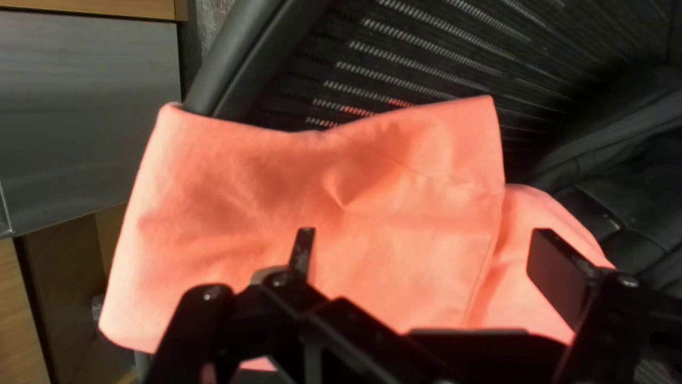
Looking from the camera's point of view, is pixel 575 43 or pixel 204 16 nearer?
pixel 575 43

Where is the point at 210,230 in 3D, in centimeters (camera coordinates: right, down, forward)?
(-6.3, 1.9, 19.1)

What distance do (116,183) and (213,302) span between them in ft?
5.336

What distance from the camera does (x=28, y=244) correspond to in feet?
4.647

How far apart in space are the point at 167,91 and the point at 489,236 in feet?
5.401

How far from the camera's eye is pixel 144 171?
185 millimetres

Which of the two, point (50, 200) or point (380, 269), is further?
point (50, 200)

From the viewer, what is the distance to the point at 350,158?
18.2cm

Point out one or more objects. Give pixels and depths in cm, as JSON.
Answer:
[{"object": "orange shirt", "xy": [395, 235], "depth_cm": 19.3}]

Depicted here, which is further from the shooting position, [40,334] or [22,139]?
[40,334]

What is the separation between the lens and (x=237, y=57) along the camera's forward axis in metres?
0.147

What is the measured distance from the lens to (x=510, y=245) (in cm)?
19.6

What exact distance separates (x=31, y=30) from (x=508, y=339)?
4.940 feet

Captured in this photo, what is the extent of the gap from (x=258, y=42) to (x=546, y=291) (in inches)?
5.46

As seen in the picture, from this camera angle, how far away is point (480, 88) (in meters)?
0.206

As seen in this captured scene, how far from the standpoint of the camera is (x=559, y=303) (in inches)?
5.31

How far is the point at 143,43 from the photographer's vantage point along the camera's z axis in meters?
1.463

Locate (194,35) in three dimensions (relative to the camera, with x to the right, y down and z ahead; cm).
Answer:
(-58.9, -63.2, 158.5)
